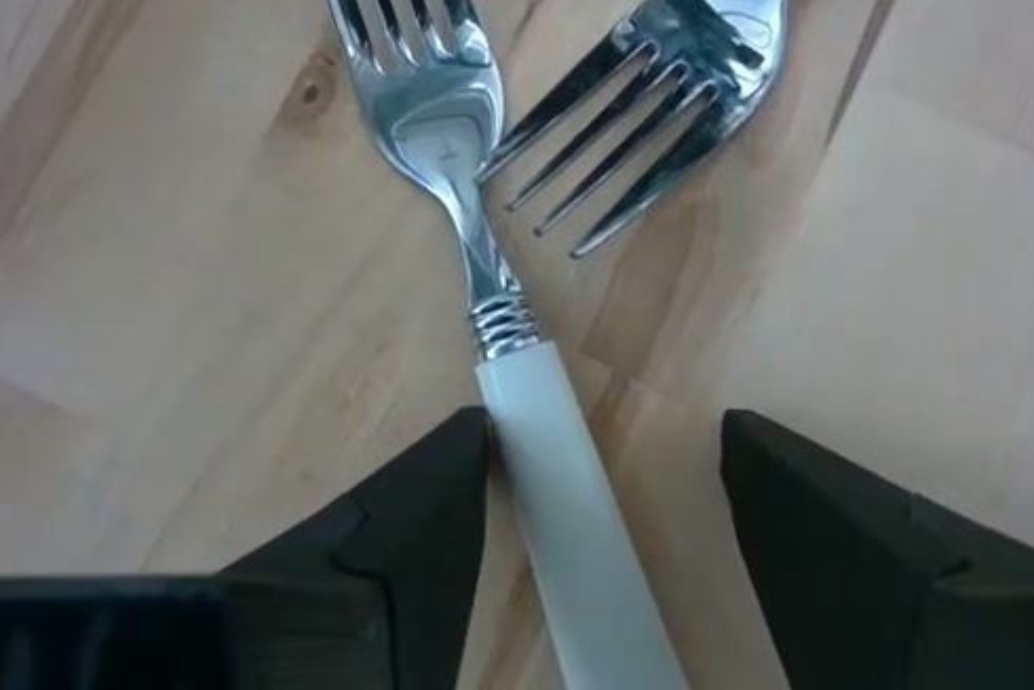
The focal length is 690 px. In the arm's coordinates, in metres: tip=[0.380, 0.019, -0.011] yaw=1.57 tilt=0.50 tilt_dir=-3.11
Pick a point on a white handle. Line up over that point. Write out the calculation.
White handle: at (613, 644)
Going straight down, the gripper lands at: (609, 435)
Gap right in the picture ≈ -0.001 m
Gap up in the picture ≈ -0.028 m
Picture right, in the arm's axes = (cos(yaw), sin(yaw)) = (cos(1.57), sin(1.57)) = (0.001, 1.000)
Picture up, in the arm's axes = (-sin(yaw), cos(yaw)) = (-1.000, 0.001)
Move = gap right · picture right + gap up · picture up = -0.001 · (0.001, 1.000) + (-0.028) · (-1.000, 0.001) = (0.028, -0.001) m
Target = tip + move = (0.380, 0.019) + (0.028, -0.001) = (0.408, 0.018) m
Length of the move = √(0.028² + (-0.001)²) = 0.028 m
Lined up already (within 0.02 m)? 0.028 ≥ 0.02, so no
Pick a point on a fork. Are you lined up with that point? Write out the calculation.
Fork: at (701, 32)
Going straight down, the gripper lands at: (609, 435)
Gap right in the picture ≈ 0.016 m
Gap up in the picture ≈ 0.065 m
Picture right, in the arm's axes = (cos(yaw), sin(yaw)) = (cos(1.57), sin(1.57)) = (0.001, 1.000)
Picture up, in the arm's axes = (-sin(yaw), cos(yaw)) = (-1.000, 0.001)
Move = gap right · picture right + gap up · picture up = 0.016 · (0.001, 1.000) + 0.065 · (-1.000, 0.001) = (-0.065, 0.016) m
Target = tip + move = (0.380, 0.019) + (-0.065, 0.016) = (0.315, 0.035) m
Length of the move = √((-0.065)² + 0.016²) = 0.067 m
Lined up (within 0.02 m)? 0.067 ≥ 0.02, so no
